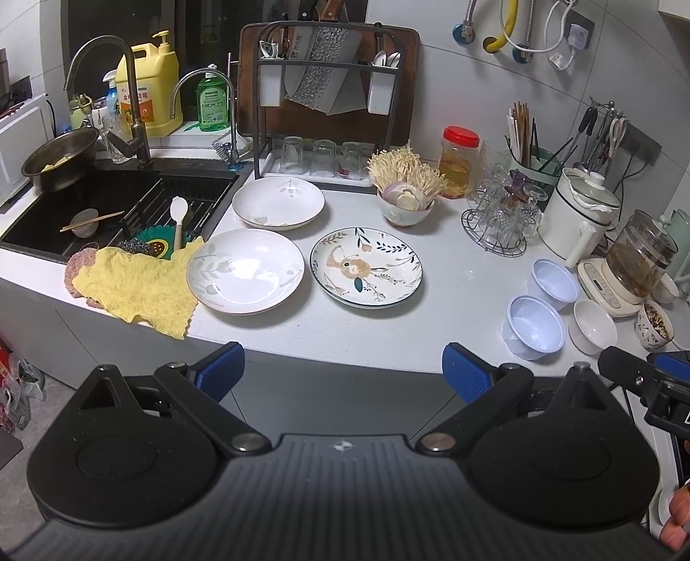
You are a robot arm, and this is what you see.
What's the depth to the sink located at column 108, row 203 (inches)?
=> roughly 32.4in
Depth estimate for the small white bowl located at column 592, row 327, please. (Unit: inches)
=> roughly 19.5in
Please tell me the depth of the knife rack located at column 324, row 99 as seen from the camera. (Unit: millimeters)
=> roughly 590mm
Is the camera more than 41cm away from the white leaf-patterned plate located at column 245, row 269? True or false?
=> true
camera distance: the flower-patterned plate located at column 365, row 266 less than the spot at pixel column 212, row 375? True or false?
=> false
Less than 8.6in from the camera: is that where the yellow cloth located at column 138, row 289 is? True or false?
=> false
